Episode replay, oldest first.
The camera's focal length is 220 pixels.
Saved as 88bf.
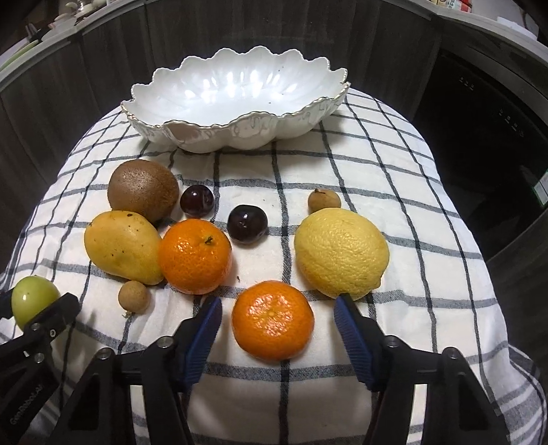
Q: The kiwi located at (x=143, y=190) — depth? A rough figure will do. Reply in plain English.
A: Close to 6 inches.
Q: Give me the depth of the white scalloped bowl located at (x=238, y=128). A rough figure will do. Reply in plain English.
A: Maybe 6 inches.
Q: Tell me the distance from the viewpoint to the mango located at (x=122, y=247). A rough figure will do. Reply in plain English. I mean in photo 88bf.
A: Maybe 5 inches.
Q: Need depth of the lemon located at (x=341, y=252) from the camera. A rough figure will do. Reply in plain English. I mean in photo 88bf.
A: That's 4 inches.
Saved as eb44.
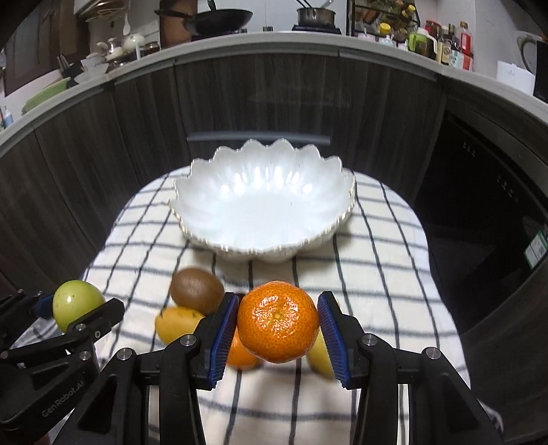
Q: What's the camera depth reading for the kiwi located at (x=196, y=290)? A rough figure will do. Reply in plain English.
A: The depth is 9 inches.
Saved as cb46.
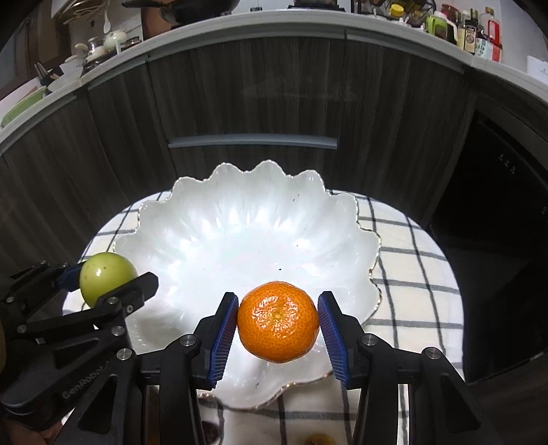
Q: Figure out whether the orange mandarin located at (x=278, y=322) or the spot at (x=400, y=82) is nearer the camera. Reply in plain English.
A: the orange mandarin located at (x=278, y=322)
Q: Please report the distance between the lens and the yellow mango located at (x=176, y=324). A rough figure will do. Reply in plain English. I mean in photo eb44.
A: It's roughly 8 inches from the lens.
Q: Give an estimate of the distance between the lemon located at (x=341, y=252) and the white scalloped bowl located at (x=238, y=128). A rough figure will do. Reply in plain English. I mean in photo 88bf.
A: Roughly 5 inches.
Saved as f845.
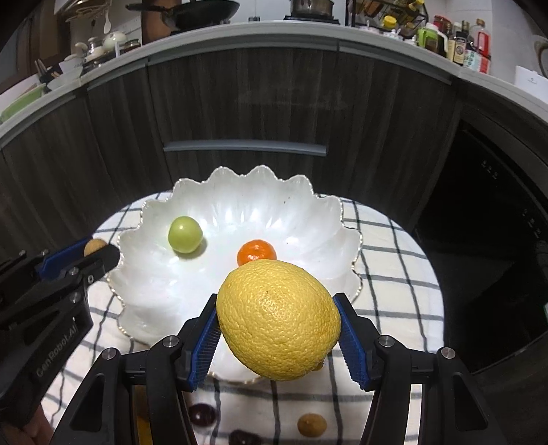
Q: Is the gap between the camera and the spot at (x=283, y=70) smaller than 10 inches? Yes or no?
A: No.
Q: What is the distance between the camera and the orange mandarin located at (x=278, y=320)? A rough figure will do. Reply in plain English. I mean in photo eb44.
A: 4 inches or so.
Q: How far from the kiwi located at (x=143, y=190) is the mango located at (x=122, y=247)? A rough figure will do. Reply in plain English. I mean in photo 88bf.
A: The distance is about 2 inches.
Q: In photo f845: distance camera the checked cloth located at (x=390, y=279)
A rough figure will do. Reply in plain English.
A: I'd estimate 10 inches.
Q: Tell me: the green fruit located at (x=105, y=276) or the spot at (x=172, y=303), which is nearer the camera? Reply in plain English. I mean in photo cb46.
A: I'd say the green fruit located at (x=105, y=276).
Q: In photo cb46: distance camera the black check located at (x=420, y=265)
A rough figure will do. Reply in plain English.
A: Roughly 10 inches.
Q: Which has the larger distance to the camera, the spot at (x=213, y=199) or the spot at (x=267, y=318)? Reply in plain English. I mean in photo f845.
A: The spot at (x=213, y=199) is the more distant one.
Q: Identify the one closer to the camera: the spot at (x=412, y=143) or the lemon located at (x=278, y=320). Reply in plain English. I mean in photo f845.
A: The lemon located at (x=278, y=320).
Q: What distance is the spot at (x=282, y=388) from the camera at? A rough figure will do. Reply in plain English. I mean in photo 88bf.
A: It's about 4 inches away.
